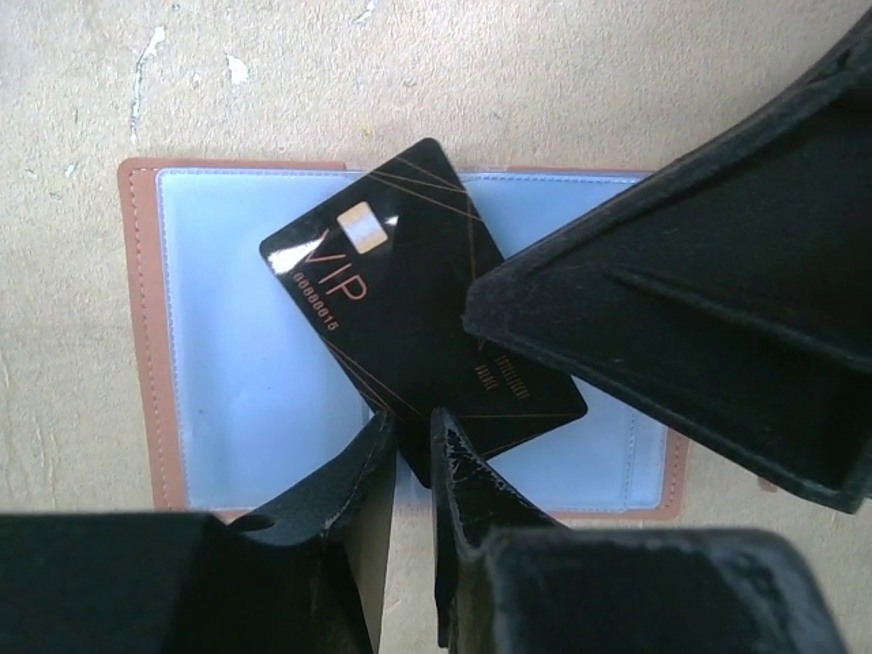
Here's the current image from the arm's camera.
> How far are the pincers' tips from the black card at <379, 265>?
1.7 inches away.
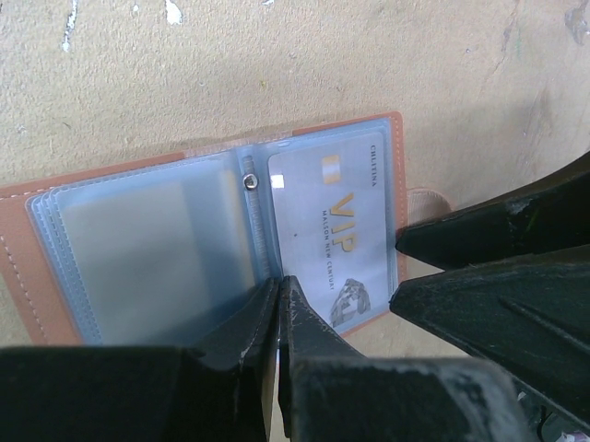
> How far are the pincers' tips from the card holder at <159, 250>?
2.0 inches away.
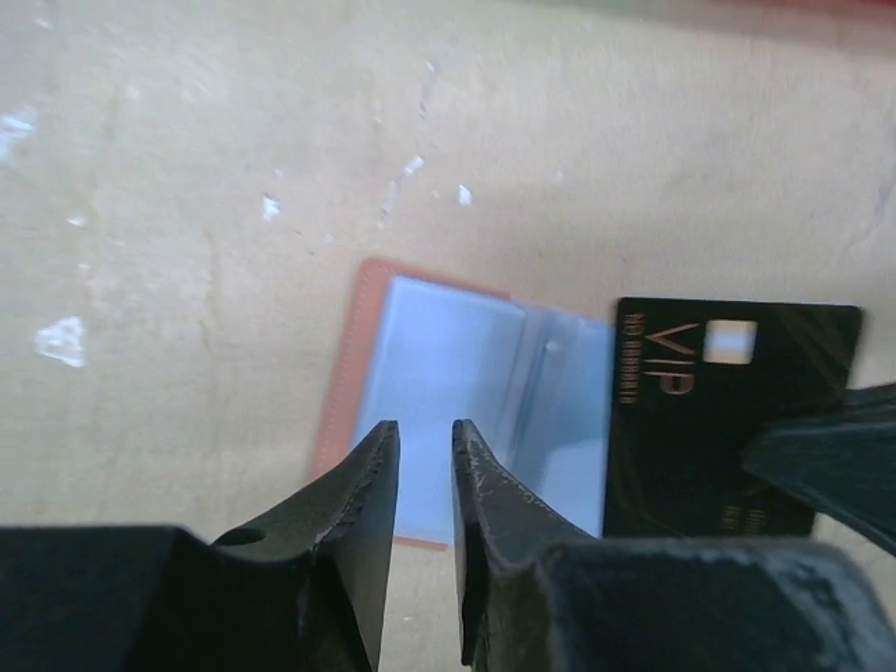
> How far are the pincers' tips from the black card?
2.9 inches away.
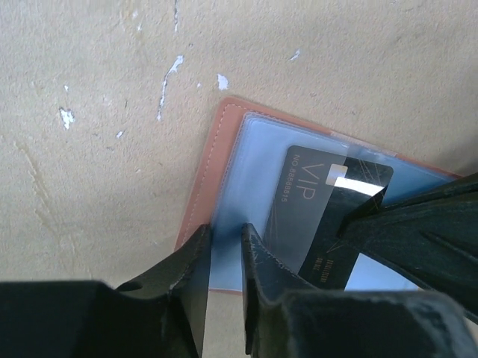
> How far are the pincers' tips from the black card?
2.1 inches away.
